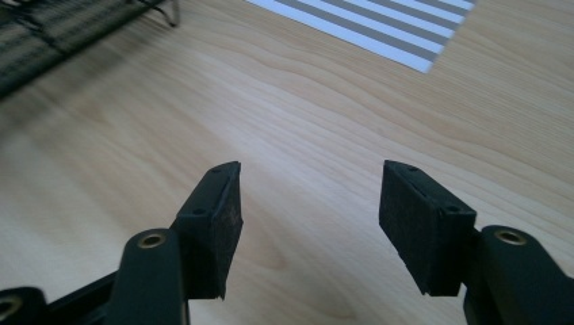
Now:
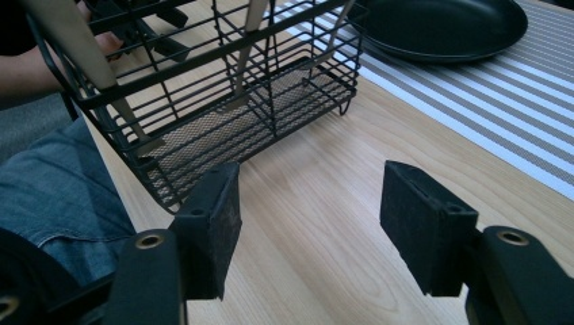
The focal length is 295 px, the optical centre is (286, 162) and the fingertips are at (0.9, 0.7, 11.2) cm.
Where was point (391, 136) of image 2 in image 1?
[233, 40]
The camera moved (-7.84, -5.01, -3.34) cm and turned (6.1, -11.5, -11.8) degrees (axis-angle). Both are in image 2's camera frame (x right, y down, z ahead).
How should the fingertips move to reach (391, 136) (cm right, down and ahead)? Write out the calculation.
In image 1: (233, 40)
Lens distortion: small
Corrected for the turn = (233, 40) rotated by (-6.1, 11.5, 11.8) degrees = (315, 74)
Parallax in x = 315 − 391 = -76 px
Pixels from centre = 315 − 286 = 29 px
Depth = (focal length × move right − pixels from centre × move ahead) / parallax = (295 × (-7.84) − 29 × (-3.34)) / (-76) = (-2312.8 − (-96.86)) / (-76) = -2215.94 / (-76) = 29.2 cm
Right of the camera = (x − centre x) × depth / focal length = (391 − 286) × 29.2 / 295 = 10.4 cm
Down from the camera = (y − centre y) × depth / focal length = (136 − 162) × 29.2 / 295 = -2.6 cm
Offset = (right, down, depth) − fingertips = (10.4, -2.6, 29.2) − (0.9, 0.7, 11.2) = (9.5, -3.3, 18.0) cm
Between the fingers? no
